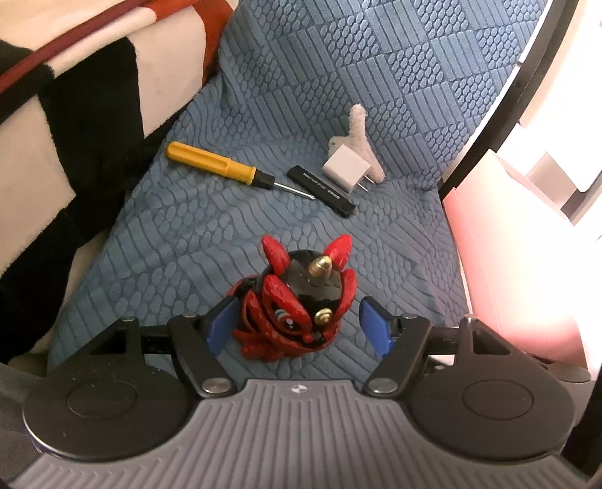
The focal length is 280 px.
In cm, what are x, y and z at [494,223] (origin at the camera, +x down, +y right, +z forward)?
(-1.6, 25.1, 30.5)

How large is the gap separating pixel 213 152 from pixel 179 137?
0.043 metres

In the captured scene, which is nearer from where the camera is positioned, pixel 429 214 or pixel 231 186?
pixel 231 186

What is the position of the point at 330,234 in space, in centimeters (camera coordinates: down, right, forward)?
(-0.2, 3.1, 29.0)

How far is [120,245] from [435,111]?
0.402 metres

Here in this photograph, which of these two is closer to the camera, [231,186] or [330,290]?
[330,290]

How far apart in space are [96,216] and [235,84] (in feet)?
0.762

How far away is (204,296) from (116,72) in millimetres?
191

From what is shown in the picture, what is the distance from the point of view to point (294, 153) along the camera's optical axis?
0.355 m

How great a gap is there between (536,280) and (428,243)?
15.2cm

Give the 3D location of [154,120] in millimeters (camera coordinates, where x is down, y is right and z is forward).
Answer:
(-115, -146, 238)

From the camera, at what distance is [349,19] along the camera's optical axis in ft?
0.864

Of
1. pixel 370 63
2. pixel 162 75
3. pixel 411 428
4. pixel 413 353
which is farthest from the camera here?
pixel 370 63

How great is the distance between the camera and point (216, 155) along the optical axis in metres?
0.275

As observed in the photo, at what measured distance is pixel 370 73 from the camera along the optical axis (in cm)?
31.2

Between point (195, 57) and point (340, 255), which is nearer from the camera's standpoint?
point (340, 255)

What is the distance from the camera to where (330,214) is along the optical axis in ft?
1.016

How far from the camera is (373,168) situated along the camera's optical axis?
0.366 metres

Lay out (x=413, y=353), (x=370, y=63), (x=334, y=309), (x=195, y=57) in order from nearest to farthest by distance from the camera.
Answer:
(x=413, y=353) → (x=334, y=309) → (x=195, y=57) → (x=370, y=63)

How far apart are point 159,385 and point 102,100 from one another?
0.204m

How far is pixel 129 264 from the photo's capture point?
193 millimetres

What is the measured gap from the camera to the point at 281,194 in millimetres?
301

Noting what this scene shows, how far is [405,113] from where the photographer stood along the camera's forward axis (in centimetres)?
34.2
